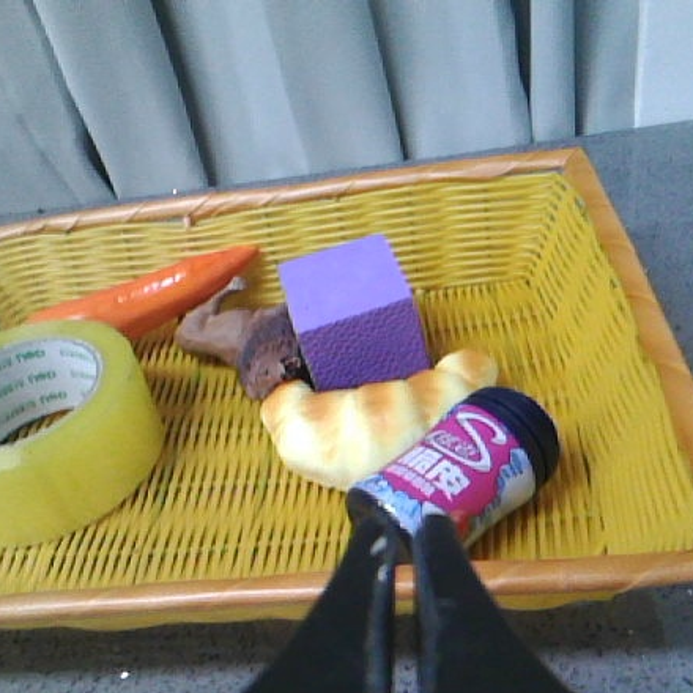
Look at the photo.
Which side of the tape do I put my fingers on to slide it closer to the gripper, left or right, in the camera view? left
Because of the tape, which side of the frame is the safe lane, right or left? right
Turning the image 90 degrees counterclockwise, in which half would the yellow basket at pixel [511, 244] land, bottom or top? top
